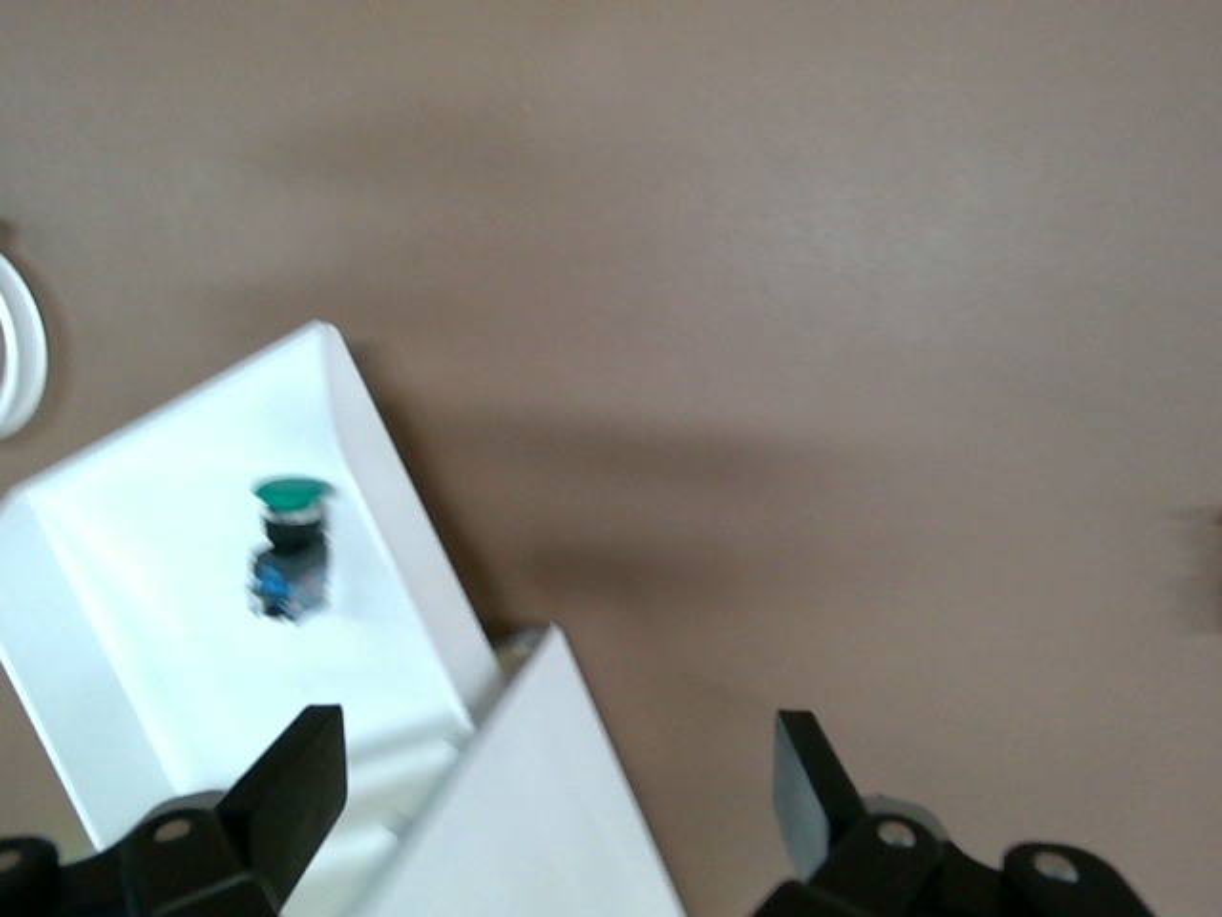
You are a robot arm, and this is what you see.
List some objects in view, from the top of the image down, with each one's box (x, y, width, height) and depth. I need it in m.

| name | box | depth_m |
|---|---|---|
| white ring | [0, 256, 48, 183] | 0.534 |
| small green-topped bottle | [250, 478, 82, 143] | 0.415 |

